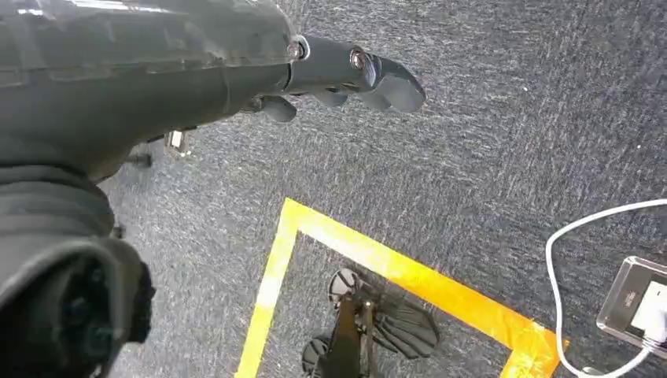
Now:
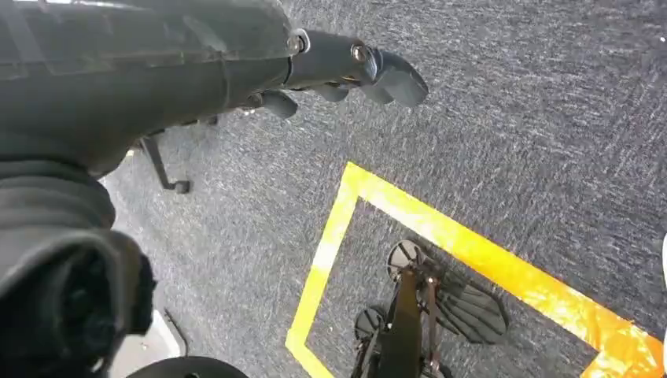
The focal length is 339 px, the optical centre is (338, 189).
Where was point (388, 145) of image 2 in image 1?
[322, 180]
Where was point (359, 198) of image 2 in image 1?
[299, 232]
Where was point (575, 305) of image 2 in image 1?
[490, 311]
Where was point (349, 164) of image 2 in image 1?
[287, 200]
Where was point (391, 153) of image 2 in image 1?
[325, 188]
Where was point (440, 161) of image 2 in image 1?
[369, 192]
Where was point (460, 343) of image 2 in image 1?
[400, 361]
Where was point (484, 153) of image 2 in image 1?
[406, 184]
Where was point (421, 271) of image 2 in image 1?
[360, 296]
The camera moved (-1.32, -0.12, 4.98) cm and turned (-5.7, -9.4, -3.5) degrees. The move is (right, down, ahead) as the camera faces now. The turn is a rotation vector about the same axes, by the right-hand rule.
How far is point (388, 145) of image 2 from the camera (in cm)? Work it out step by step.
Same point in image 1: (322, 180)
Lens distortion: small
Corrected for the turn = (322, 180) rotated by (5.7, 9.4, 3.5) degrees = (380, 147)
Disparity in x = 380 - 388 = -8 px, too small to triangulate
Estimated depth ~ 70.7 cm
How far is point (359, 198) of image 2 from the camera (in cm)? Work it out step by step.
Same point in image 1: (299, 232)
Lens distortion: small
Corrected for the turn = (299, 232) rotated by (5.7, 9.4, 3.5) degrees = (353, 197)
Disparity in x = 353 - 359 = -6 px, too small to triangulate
Estimated depth ~ 75.9 cm
